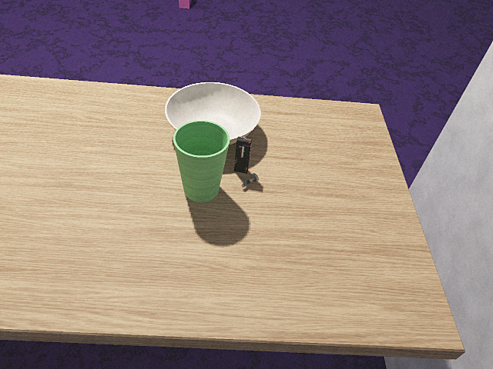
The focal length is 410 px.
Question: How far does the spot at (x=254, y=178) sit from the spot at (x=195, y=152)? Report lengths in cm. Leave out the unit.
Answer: 10.5

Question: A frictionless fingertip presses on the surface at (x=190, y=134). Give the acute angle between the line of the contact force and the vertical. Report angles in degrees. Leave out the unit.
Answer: 83

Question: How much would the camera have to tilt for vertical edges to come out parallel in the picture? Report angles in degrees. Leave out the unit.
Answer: 47

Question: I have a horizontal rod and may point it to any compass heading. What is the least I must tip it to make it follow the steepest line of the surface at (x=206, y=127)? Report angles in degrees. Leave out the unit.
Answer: 84

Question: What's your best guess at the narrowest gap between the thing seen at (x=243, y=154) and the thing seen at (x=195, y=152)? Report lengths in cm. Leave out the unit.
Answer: 3.1

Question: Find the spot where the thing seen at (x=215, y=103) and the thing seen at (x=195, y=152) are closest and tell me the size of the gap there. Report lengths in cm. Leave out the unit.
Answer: 2.9

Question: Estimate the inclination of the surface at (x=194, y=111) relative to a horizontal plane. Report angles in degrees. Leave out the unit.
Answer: 39

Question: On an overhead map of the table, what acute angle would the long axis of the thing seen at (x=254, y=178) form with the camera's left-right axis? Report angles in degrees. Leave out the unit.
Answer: 46

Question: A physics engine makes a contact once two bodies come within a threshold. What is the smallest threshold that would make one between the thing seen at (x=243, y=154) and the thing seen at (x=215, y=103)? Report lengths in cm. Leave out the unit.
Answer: 1.7

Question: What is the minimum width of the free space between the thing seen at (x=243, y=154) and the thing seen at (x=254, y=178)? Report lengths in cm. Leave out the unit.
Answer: 1.1

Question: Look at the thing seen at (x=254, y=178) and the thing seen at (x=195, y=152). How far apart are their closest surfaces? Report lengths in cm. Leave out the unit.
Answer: 3.5

